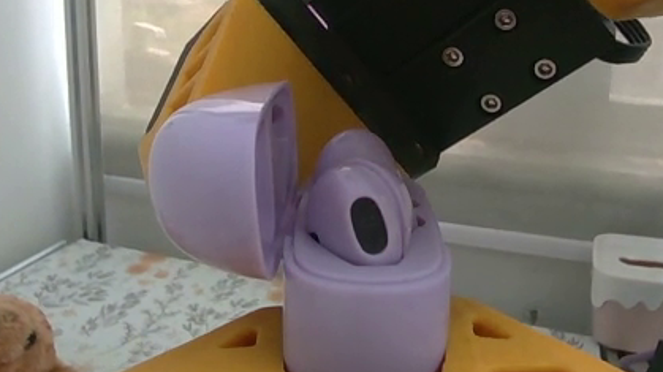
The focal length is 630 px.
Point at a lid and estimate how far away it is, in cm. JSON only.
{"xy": [223, 151], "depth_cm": 7.2}
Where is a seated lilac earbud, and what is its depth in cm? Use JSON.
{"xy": [358, 211], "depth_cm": 7.0}
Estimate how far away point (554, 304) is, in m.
0.822
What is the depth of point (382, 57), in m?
0.157
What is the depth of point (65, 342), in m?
0.653
